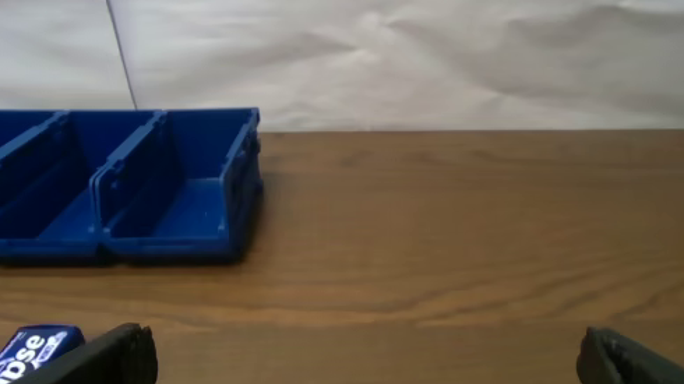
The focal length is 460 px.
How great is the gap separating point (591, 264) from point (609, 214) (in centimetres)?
9.1

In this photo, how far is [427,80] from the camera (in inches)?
21.84

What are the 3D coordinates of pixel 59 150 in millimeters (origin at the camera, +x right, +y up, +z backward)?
(-269, 40, -453)

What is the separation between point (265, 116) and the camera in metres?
0.59

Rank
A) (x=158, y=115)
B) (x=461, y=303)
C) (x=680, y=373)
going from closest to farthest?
(x=680, y=373) → (x=461, y=303) → (x=158, y=115)

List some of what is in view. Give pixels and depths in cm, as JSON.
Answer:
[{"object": "blue bar", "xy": [23, 360], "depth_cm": 27.6}]

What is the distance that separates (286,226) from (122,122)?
8.07 inches

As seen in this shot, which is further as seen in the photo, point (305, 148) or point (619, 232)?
point (305, 148)

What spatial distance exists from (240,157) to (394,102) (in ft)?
0.83

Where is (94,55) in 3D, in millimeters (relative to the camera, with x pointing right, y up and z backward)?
(-294, 163, -560)

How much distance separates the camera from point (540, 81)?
1.802 feet

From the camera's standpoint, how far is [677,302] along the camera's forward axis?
1.070 ft

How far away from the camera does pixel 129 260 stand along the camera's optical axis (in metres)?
0.38

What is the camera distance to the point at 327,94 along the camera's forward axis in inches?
22.47

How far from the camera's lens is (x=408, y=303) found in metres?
0.34

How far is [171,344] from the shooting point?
0.32m

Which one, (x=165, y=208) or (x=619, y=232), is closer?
(x=619, y=232)

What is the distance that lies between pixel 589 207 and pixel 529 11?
0.770ft
